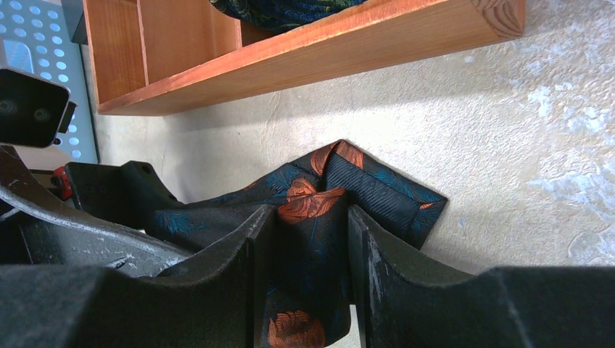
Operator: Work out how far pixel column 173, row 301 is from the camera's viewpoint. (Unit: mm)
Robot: about 47 mm
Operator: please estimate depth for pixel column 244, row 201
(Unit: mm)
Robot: about 180 mm
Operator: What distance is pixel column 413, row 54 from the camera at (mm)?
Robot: about 116 mm
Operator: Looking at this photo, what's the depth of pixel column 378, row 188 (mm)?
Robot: about 136 mm
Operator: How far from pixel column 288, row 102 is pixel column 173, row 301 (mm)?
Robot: about 139 mm
